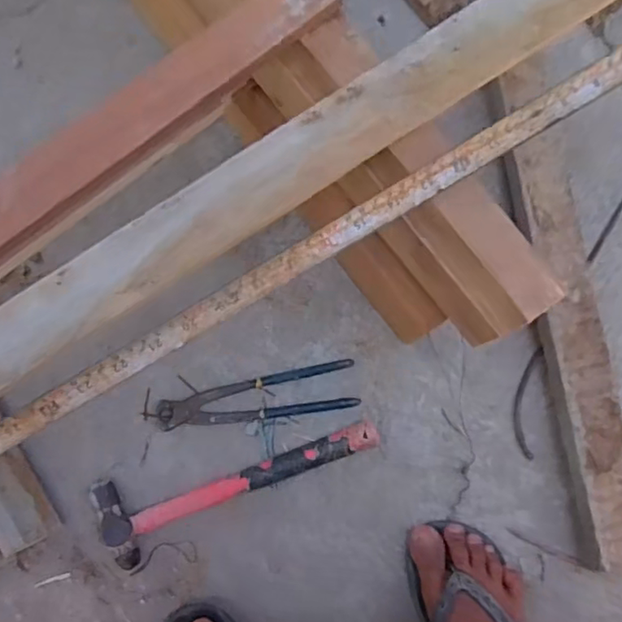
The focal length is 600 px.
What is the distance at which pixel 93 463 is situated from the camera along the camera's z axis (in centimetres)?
62.5

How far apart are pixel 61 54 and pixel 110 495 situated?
1.673 feet

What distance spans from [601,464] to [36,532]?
0.586 meters

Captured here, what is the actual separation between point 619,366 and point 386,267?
0.294m

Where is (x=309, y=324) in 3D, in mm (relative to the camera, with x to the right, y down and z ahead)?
(-4, 19, 684)

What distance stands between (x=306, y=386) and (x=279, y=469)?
99 millimetres

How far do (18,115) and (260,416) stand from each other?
1.453 ft

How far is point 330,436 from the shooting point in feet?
2.109

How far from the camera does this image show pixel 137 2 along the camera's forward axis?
0.704 m

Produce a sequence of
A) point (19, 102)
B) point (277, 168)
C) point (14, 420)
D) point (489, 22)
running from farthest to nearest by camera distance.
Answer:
point (19, 102) → point (489, 22) → point (277, 168) → point (14, 420)

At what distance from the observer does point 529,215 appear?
688mm

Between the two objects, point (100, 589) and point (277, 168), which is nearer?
point (277, 168)

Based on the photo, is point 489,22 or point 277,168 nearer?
point 277,168

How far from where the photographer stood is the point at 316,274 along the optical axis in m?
0.694

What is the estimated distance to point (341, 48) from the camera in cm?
48.9

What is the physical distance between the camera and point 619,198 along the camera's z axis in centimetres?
73.5

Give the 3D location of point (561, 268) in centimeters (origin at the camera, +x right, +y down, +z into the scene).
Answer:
(26.5, -3.9, 68.4)

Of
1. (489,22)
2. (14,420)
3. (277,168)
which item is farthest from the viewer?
(489,22)

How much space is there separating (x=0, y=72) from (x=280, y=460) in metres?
0.550

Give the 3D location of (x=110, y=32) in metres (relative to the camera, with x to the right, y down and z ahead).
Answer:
(-0.233, -0.313, 0.730)

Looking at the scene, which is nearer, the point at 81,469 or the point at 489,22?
the point at 489,22

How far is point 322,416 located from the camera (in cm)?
66.3

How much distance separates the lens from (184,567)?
0.611 metres
